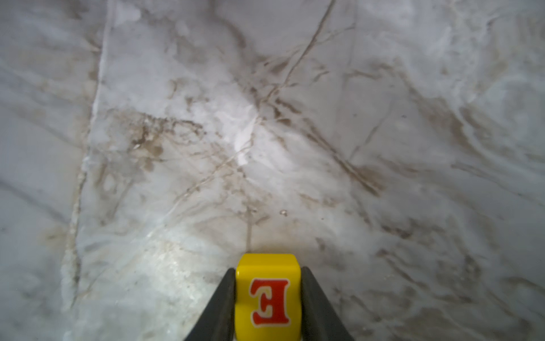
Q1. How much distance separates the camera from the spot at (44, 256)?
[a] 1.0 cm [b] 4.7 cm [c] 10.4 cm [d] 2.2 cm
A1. [c] 10.4 cm

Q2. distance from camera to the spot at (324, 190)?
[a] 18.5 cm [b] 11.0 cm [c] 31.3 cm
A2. [b] 11.0 cm

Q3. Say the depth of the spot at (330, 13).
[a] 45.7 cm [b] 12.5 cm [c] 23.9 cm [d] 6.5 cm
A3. [b] 12.5 cm

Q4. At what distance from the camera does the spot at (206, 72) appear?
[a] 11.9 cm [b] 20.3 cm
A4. [a] 11.9 cm

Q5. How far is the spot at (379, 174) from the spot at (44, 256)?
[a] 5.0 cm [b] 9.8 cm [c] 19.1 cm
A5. [c] 19.1 cm

